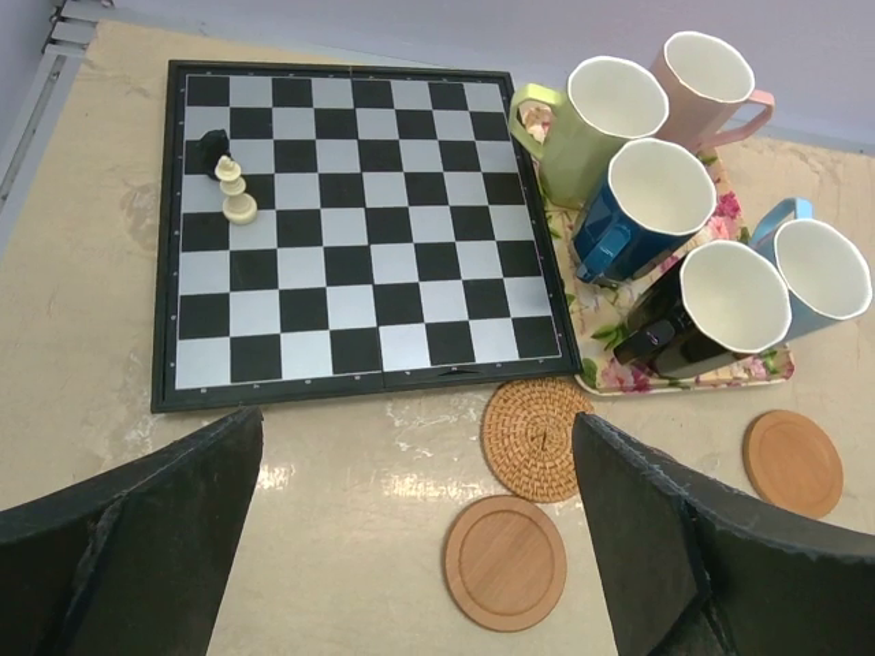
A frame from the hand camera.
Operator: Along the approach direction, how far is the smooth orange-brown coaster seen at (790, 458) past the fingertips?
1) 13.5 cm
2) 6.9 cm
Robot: 1
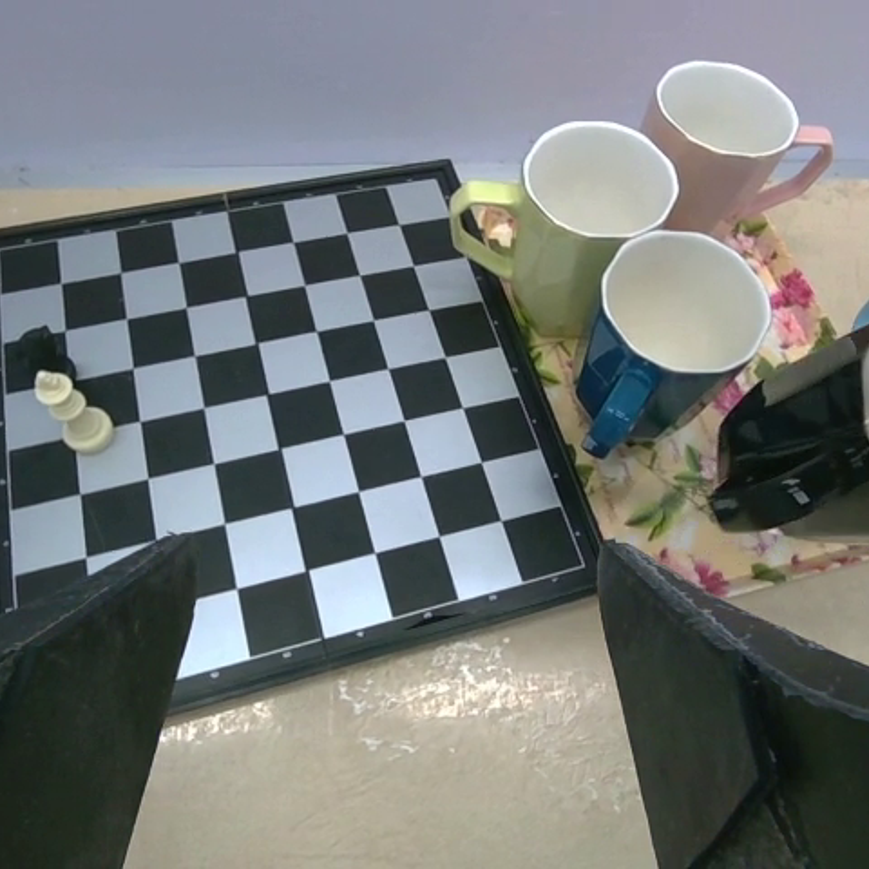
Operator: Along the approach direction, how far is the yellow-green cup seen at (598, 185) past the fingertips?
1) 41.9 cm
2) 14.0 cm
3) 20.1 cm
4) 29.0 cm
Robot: 4
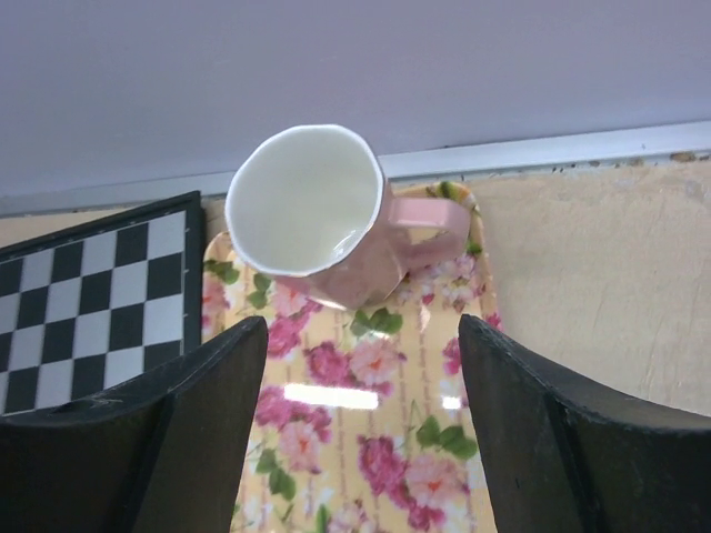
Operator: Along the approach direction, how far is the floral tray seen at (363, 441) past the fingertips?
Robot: 1.5 cm
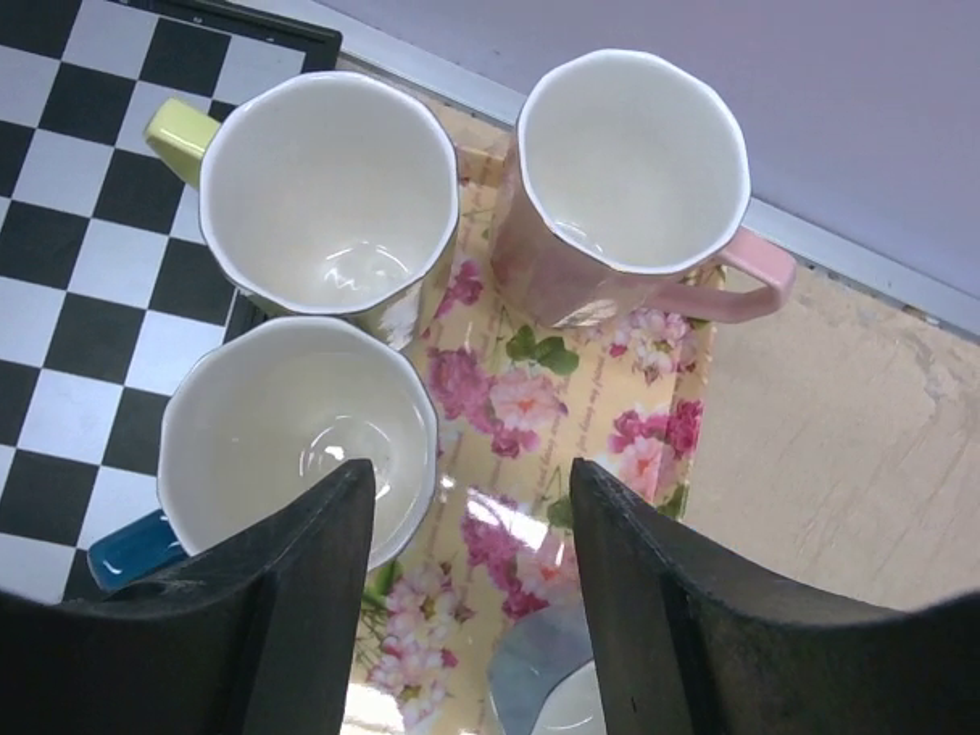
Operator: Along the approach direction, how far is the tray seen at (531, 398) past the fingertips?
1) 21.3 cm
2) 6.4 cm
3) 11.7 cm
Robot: 3
